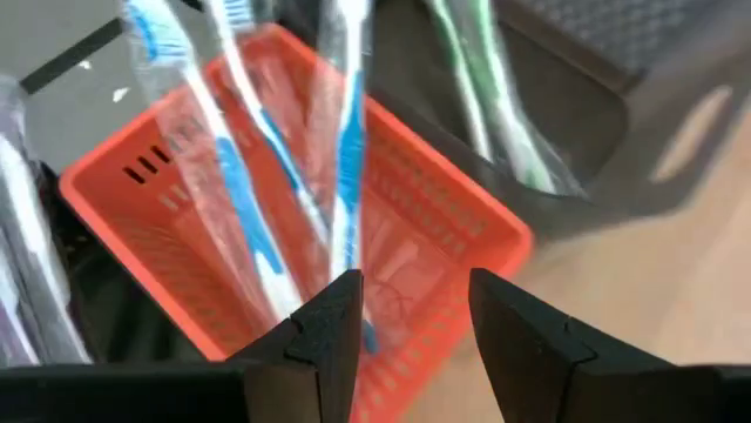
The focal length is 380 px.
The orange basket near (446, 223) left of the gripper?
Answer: no
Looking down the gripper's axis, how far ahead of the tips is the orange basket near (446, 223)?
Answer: 2.7 inches
